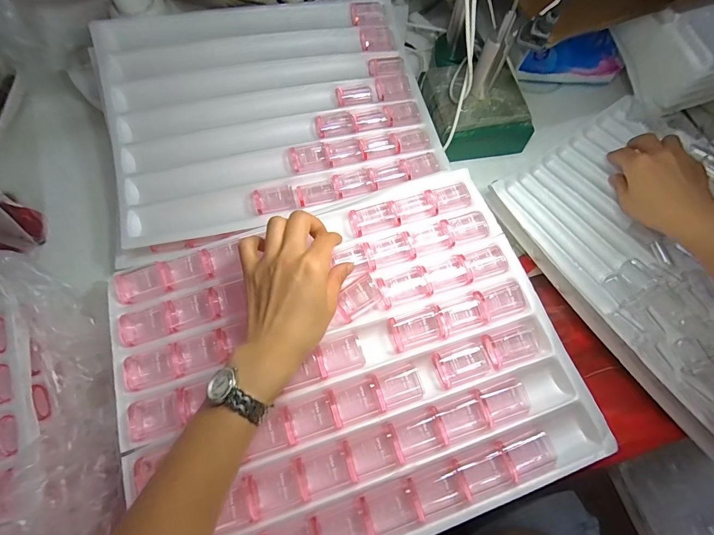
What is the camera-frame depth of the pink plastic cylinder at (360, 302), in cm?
33.9
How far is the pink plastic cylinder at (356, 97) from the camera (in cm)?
47.1
